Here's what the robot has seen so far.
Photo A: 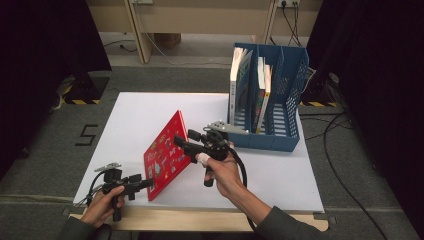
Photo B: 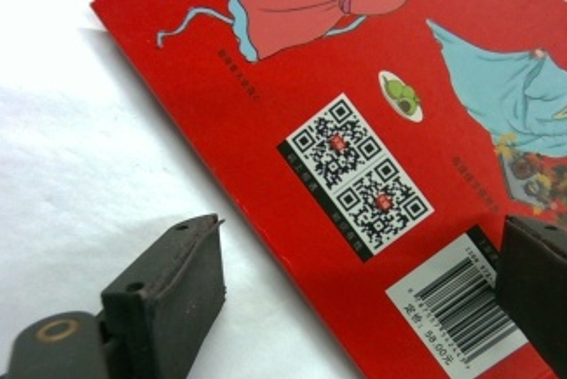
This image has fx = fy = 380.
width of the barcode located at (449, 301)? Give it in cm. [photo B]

1.7

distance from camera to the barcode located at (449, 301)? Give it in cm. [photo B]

10.3

